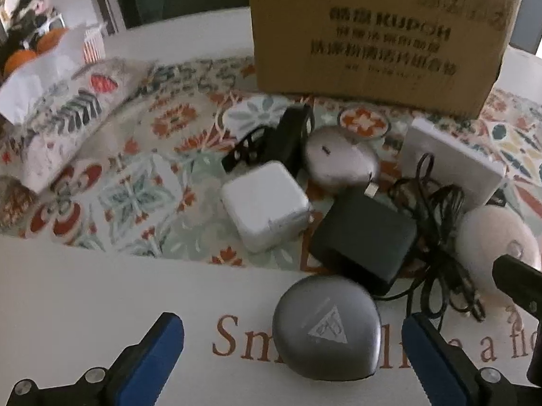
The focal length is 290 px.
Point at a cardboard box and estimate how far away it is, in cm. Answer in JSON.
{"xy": [382, 41], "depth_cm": 19.7}
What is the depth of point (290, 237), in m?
0.185
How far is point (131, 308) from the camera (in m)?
0.166
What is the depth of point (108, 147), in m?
0.252
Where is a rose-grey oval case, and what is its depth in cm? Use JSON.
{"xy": [338, 155], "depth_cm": 18.7}
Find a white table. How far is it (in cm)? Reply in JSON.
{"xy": [57, 293], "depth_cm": 17.1}
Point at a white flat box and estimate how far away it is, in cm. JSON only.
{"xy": [452, 160], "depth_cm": 17.4}
